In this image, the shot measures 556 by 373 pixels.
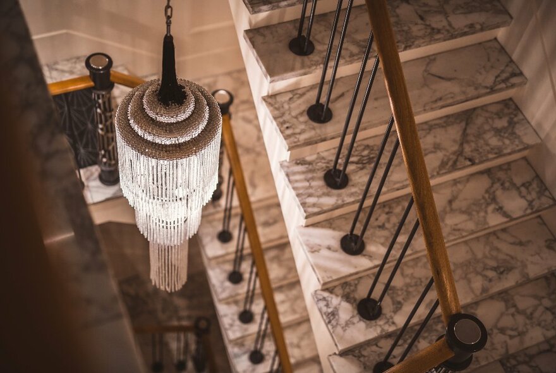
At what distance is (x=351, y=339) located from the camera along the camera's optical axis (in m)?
3.01

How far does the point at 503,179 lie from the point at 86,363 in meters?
3.17

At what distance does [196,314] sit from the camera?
673 cm

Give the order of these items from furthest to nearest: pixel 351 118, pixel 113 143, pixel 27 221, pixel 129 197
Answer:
pixel 113 143
pixel 351 118
pixel 129 197
pixel 27 221

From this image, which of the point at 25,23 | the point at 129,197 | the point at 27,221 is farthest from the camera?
the point at 129,197

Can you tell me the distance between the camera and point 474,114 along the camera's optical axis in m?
3.48

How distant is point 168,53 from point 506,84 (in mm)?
2213

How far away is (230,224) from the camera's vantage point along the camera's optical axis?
4496 mm

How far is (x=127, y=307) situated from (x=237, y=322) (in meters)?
2.71

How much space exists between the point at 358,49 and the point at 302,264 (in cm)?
122

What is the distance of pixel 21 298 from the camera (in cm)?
63

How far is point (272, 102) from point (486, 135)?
1265mm

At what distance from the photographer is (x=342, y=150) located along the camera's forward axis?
3229 millimetres

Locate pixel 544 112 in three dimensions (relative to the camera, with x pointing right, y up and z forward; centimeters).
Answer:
(150, 41, 329)

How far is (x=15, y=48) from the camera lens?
0.81 meters

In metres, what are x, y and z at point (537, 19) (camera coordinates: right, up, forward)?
(1.43, 0.92, 3.23)

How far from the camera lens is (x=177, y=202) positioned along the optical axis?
2.28m

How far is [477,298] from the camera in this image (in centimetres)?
322

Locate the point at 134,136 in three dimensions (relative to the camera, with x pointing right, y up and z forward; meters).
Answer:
(-0.50, 0.17, 2.03)

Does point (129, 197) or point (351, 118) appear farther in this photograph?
point (351, 118)

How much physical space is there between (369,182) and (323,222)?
1.84ft

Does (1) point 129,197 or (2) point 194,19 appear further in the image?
(2) point 194,19

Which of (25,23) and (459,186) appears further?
(459,186)
